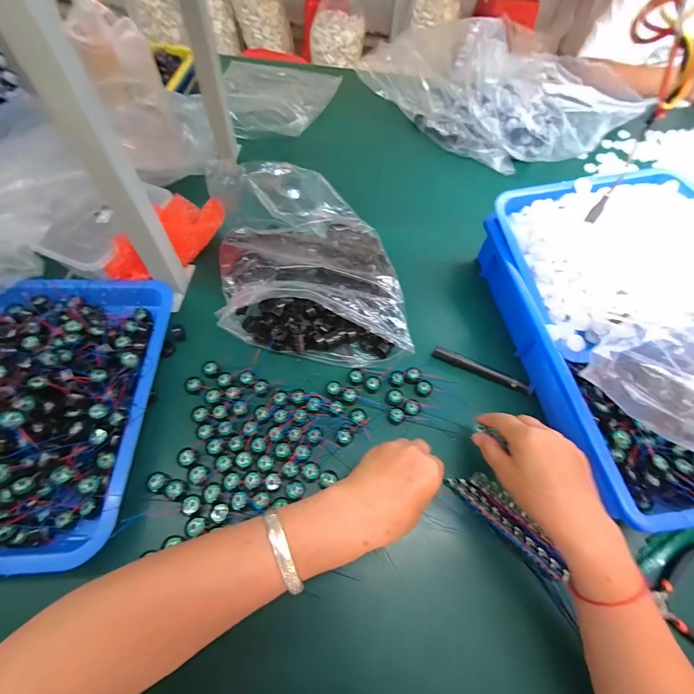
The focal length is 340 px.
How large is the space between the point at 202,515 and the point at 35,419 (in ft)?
0.618

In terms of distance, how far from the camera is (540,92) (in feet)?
1.959

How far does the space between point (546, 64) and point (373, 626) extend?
1.040 metres

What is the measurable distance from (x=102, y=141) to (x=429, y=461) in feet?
1.359

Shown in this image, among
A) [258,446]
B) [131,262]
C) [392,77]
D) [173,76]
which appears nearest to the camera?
[258,446]

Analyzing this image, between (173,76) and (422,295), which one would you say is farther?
(422,295)

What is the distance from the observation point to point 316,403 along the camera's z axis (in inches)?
16.18

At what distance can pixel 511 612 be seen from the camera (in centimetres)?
33.9

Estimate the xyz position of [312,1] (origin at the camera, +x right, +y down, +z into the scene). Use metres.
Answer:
(-0.202, -2.049, 2.025)

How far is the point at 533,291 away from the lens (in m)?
0.441

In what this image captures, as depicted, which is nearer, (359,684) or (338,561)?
(338,561)

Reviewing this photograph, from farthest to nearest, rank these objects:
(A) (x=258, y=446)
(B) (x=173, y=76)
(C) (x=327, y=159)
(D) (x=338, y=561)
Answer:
(C) (x=327, y=159)
(B) (x=173, y=76)
(A) (x=258, y=446)
(D) (x=338, y=561)

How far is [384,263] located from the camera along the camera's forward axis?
507 millimetres

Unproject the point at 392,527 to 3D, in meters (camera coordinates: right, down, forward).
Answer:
(0.035, 0.140, 0.264)

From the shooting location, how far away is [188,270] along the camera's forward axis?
1.689 ft

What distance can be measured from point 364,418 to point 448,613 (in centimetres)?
21.1

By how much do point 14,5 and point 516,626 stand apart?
2.108ft

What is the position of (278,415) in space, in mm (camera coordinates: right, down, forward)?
(-82, 82, 407)

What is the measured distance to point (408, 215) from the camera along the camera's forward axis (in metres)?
1.001

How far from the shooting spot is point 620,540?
271 mm

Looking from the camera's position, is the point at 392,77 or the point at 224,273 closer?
the point at 224,273

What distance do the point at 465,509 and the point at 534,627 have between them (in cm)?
11.6

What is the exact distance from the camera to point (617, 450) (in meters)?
0.358
